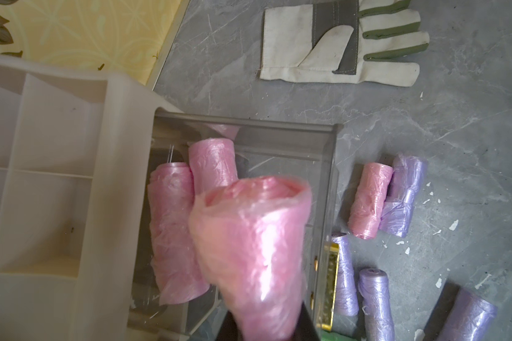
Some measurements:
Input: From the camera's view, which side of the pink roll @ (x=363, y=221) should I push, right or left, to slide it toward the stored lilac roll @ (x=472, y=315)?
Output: left
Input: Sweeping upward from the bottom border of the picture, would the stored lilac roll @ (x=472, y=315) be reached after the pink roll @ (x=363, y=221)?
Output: no
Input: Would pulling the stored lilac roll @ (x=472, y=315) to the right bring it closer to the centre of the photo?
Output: no
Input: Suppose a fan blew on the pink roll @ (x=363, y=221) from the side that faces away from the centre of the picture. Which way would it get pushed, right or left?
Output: left
